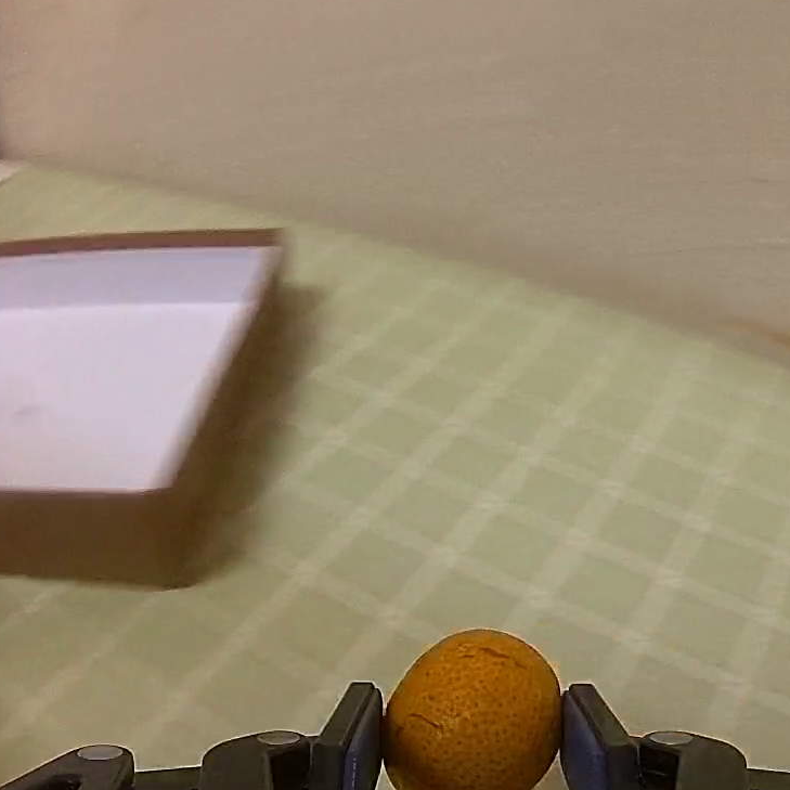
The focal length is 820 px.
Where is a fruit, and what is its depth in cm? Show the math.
Pixel: (470, 720)
Endpoints: (406, 674), (538, 779)
Size in pixels = sqrt((538 - 406)^2 + (779 - 674)^2) = 169 px
Actual size: about 2.8 cm
Depth = focal length * actual size / size in pixels = 820 * 2.8 / 169 = 13.6 cm
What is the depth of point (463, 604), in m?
0.279
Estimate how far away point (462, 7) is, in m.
0.395
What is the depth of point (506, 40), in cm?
39.5
